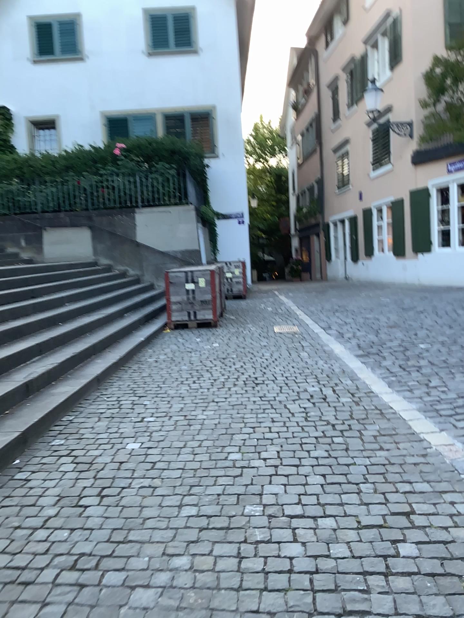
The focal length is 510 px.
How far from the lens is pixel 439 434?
11.0 ft

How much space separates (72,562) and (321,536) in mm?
1070

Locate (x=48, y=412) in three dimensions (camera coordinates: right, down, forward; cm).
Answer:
(-140, 85, 393)

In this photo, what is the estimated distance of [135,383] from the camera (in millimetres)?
4910

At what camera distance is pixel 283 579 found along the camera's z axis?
1986 millimetres

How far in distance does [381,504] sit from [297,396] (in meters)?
1.93

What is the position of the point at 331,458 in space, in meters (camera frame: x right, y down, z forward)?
(0.60, 0.94, 3.07)

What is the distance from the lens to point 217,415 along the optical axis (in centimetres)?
399

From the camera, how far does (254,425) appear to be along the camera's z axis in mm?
3742

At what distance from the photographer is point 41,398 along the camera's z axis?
4.09 m

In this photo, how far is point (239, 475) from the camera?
2898 mm

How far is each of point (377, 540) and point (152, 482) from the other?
4.09 ft

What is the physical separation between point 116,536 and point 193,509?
1.30 feet

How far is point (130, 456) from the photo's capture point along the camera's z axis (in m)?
3.23

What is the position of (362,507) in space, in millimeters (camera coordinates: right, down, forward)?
(638, 994, 2482)

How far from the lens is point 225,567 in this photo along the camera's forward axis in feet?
6.79
